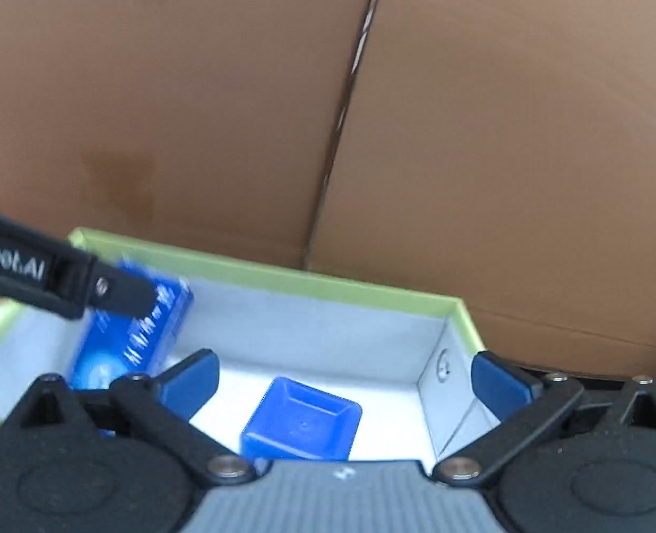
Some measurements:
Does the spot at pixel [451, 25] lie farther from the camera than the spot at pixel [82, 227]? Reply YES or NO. NO.
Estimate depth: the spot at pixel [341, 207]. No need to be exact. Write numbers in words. Two hundred sixty-eight millimetres.
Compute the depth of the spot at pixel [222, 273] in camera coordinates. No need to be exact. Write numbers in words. Two hundred forty-nine millimetres.
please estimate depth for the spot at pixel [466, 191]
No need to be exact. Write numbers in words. Two hundred sixty millimetres.
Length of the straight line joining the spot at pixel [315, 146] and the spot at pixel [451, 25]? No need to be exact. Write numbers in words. One hundred twenty-four millimetres.
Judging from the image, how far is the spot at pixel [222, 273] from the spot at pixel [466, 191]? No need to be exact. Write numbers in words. One hundred seventy-four millimetres.
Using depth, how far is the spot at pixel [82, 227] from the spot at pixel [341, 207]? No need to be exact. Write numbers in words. Two hundred fourteen millimetres.
